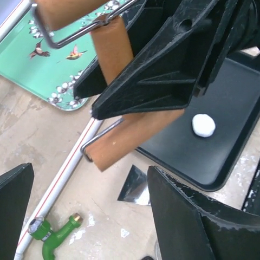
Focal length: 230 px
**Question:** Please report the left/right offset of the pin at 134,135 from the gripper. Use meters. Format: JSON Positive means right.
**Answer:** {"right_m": 0.038}

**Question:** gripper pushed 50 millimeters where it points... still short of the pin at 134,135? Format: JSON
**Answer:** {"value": true}

